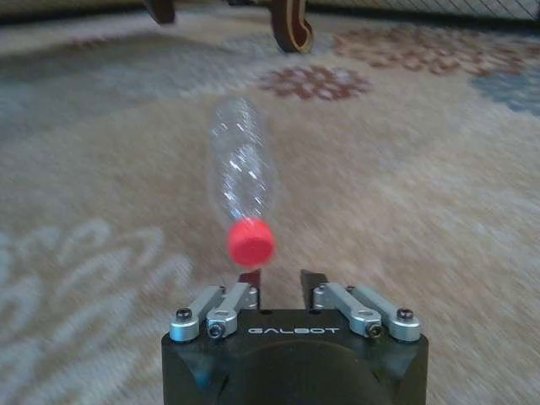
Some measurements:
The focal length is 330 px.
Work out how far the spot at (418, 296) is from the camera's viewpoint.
~0.226 metres
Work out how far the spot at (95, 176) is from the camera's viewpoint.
~0.368 metres
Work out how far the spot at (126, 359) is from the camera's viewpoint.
~0.195 metres
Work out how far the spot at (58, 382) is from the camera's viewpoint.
~0.186 metres
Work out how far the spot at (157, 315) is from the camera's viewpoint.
~0.219 metres
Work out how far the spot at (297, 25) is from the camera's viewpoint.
~0.768 metres
